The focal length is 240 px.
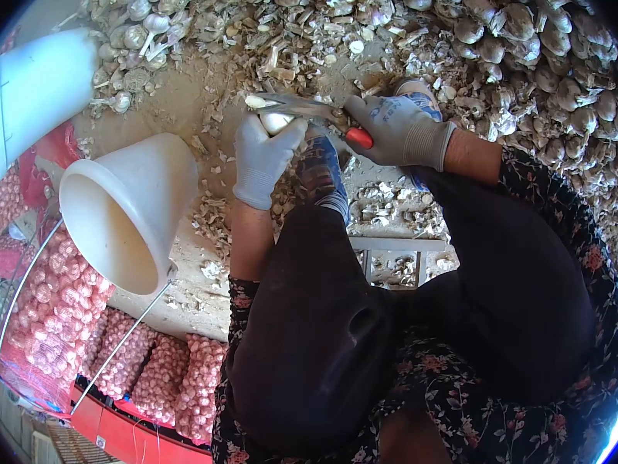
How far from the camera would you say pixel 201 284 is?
82.0 centimetres

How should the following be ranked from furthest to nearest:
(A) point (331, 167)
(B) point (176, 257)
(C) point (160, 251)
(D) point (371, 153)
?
1. (B) point (176, 257)
2. (A) point (331, 167)
3. (C) point (160, 251)
4. (D) point (371, 153)

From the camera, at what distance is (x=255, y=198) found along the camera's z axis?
271 millimetres

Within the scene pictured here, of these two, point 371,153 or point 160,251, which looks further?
point 160,251

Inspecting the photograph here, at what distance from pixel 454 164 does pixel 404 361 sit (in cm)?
21.5

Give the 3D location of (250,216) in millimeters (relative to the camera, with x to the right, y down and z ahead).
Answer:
(-70, -19, 280)

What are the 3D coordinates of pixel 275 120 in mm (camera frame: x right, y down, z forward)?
(-39, -133, 259)

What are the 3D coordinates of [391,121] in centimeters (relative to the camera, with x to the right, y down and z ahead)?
(9.1, -12.5, 23.5)

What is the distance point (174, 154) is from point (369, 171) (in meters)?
0.41

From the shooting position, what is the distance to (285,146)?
25.8cm

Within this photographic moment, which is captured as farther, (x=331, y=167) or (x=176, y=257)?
(x=176, y=257)

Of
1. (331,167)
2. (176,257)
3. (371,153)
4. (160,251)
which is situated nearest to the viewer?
(371,153)

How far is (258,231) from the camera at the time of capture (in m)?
0.29

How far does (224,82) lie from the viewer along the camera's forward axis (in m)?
0.38

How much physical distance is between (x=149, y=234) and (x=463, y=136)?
0.43 m

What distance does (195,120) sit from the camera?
1.404 feet

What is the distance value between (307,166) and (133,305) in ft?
4.54

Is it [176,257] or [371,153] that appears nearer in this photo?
[371,153]

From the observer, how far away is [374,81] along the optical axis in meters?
0.35

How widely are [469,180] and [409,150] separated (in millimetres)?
77

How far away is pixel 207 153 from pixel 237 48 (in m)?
0.24

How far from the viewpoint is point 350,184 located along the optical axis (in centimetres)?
50.5

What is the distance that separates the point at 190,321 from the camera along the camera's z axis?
1079 mm
